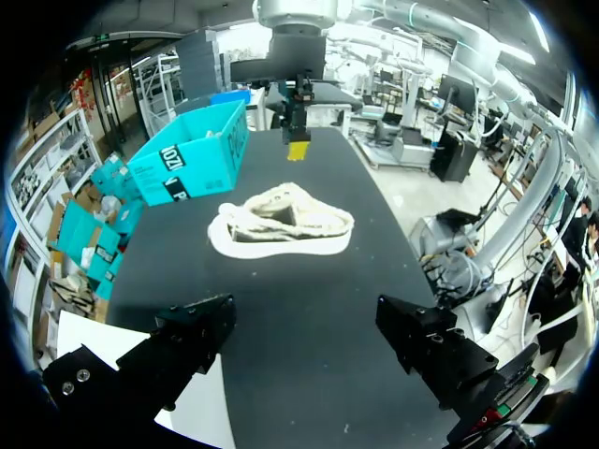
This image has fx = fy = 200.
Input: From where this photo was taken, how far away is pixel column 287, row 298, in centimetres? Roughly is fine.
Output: About 31 cm.
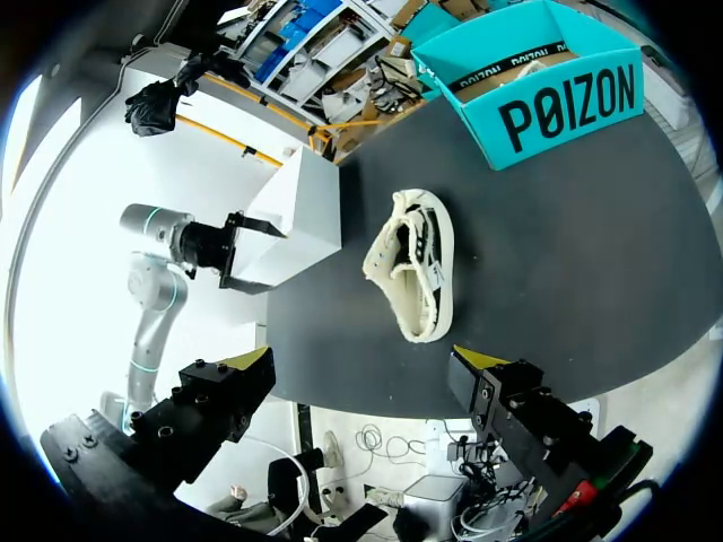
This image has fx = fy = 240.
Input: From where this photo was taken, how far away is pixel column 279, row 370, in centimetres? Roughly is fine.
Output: About 65 cm.
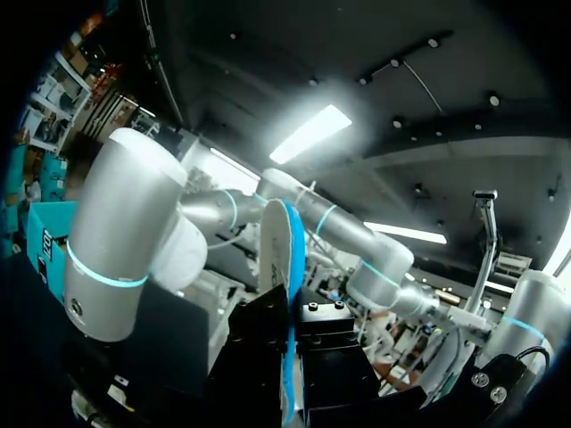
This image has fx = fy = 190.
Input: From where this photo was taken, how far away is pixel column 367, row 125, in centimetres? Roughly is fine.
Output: About 225 cm.
